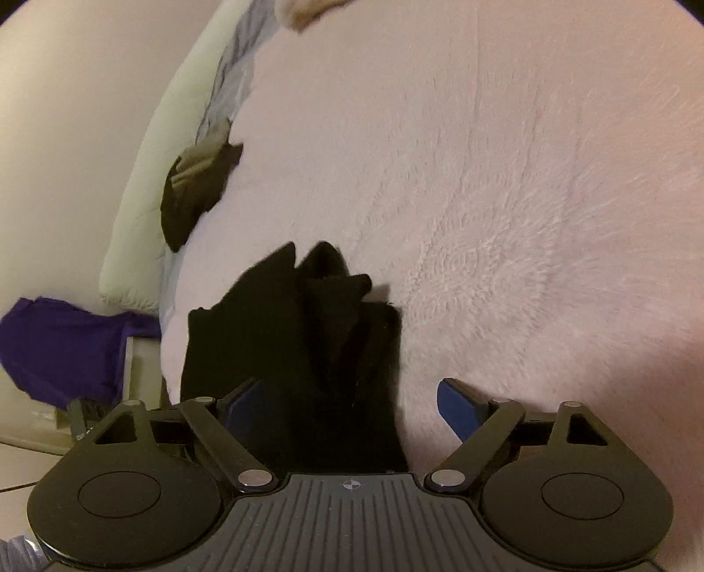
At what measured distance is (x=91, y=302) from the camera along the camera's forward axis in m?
1.041

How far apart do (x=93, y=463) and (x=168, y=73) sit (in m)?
1.384

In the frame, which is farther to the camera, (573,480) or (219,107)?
(219,107)

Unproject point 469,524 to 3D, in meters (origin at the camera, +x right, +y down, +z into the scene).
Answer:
(0.022, 0.037, 0.042)

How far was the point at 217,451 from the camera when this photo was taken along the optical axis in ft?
0.212

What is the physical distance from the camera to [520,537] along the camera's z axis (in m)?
0.036

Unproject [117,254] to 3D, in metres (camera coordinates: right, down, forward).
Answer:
(-0.787, -0.166, 0.970)

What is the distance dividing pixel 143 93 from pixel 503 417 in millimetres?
1398

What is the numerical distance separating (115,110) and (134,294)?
28.36 inches

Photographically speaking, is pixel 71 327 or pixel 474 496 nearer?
pixel 474 496

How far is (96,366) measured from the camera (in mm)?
940

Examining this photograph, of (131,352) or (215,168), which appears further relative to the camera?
(131,352)

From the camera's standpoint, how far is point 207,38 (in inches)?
31.56

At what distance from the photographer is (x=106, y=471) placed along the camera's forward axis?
49mm

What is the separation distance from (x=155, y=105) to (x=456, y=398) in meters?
1.353

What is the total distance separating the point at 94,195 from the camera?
0.941 m

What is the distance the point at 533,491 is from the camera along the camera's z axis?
0.153 ft

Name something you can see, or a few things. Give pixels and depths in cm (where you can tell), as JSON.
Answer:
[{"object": "purple cloth", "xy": [65, 351]}, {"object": "dark garment", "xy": [197, 192], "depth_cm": 66.7}]
